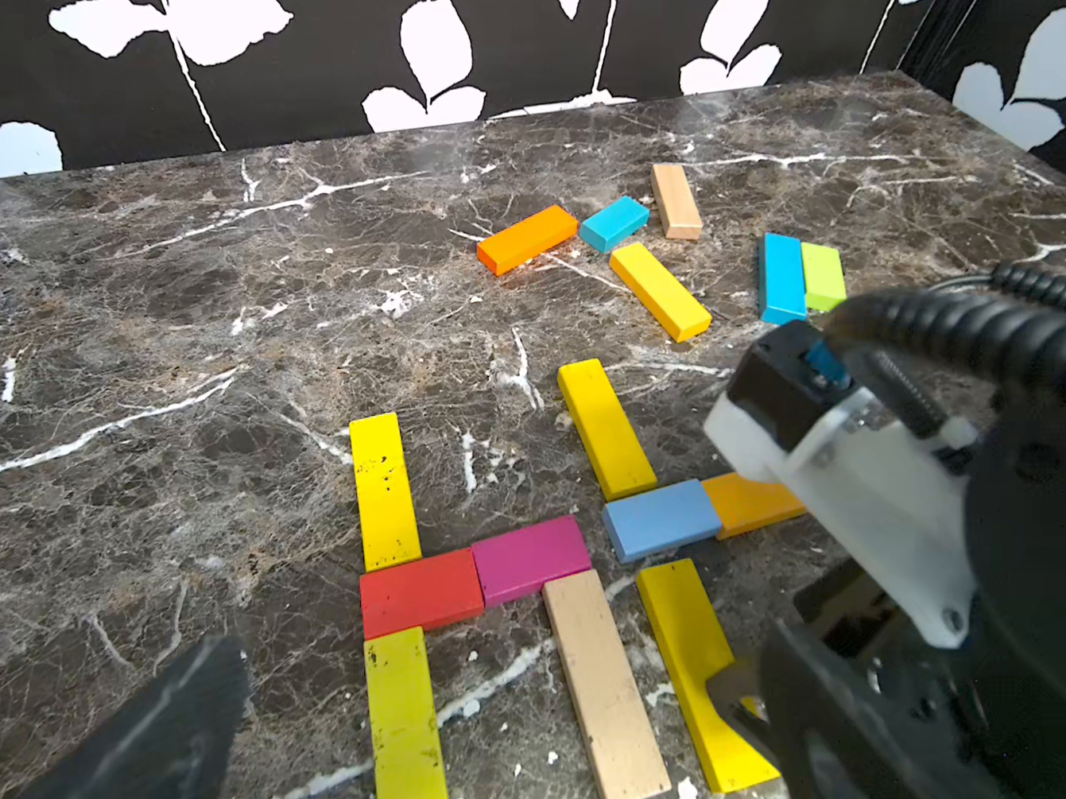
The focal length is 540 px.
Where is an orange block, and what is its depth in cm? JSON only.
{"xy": [509, 249], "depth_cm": 44.2}
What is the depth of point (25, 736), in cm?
24.2
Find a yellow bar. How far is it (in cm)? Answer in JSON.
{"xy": [388, 520], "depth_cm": 29.5}
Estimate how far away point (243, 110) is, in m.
0.560
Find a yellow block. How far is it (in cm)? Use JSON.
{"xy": [690, 636], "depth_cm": 26.3}
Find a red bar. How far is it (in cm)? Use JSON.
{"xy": [424, 593], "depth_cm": 27.1}
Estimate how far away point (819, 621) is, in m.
0.172
